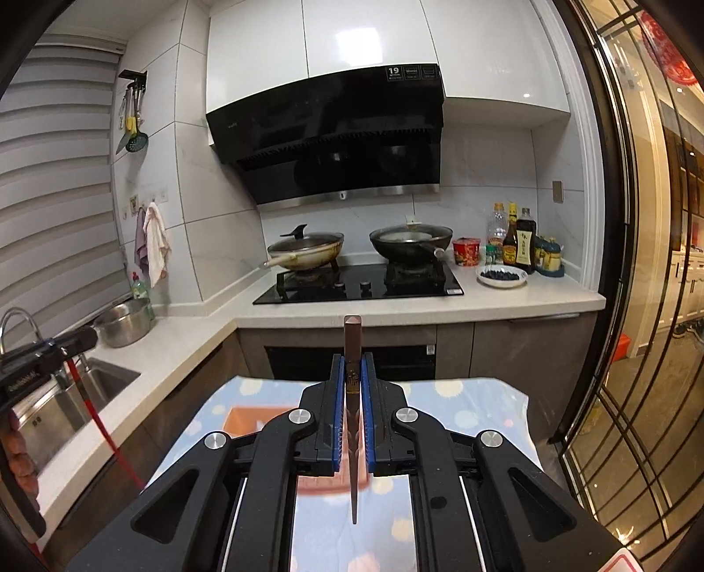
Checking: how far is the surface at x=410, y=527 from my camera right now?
approximately 0.268 meters
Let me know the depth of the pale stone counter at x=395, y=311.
approximately 0.799 meters
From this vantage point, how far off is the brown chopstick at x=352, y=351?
approximately 0.110 meters
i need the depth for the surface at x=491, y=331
approximately 0.767 meters
